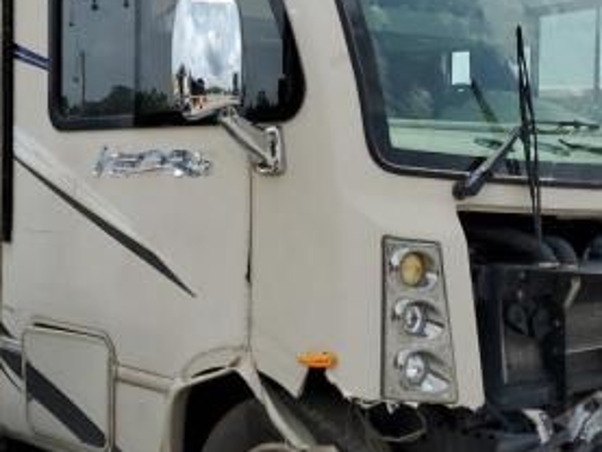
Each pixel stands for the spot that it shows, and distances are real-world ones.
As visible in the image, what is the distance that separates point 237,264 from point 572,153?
3.92 feet

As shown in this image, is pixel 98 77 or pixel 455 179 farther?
pixel 98 77

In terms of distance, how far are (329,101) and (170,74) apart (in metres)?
0.84

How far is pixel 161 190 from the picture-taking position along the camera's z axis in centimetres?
410

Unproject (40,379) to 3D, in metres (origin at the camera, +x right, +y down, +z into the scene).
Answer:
(-1.11, 0.65, 4.79)

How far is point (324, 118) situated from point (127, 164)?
105cm

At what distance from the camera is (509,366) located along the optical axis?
3.81 m

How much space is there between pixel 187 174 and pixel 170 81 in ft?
1.22

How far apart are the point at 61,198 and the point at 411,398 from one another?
1854 millimetres

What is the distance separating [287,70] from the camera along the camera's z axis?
3.62m

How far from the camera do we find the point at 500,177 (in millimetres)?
3604

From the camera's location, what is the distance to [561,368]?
12.8 ft

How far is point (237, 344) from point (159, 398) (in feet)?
1.63

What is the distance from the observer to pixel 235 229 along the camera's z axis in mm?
3830

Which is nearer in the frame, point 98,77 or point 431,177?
point 431,177

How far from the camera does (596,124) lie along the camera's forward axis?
4085 mm

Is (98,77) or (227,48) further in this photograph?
(98,77)

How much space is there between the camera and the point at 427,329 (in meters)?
3.46

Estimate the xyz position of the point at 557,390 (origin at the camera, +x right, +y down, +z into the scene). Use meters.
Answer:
(0.87, 0.55, 3.88)

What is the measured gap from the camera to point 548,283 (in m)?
3.85

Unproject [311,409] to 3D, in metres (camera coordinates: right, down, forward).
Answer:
(0.03, 0.60, 3.75)
